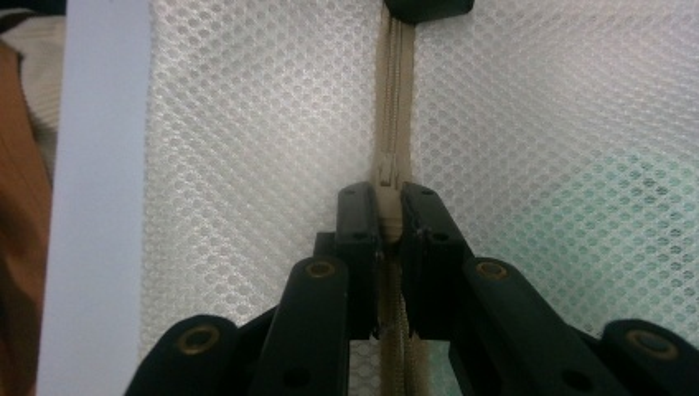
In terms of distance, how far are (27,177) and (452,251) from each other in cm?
21.2

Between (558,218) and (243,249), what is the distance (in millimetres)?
102

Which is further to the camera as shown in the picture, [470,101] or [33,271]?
[33,271]

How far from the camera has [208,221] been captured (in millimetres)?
112

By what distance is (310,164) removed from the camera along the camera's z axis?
0.118 m

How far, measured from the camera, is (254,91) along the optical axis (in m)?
0.119

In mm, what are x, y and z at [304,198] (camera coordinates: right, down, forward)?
(-14, 0, 116)

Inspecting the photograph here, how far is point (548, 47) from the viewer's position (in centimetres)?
12.5

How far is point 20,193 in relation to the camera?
0.179m

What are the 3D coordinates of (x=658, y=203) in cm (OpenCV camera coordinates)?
(9.9, 0.2, 11.3)

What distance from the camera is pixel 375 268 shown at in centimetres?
7.3

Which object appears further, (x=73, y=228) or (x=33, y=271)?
(x=33, y=271)

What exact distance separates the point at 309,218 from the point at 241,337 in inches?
2.20

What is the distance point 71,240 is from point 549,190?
0.521ft

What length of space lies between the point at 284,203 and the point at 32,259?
0.158 metres

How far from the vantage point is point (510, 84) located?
4.87 inches

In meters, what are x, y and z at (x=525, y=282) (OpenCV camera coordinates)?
(0.032, 0.015, 0.064)

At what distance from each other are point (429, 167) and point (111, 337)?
115 millimetres

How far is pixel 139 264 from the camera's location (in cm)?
11.7

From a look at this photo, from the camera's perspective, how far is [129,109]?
12.1 cm
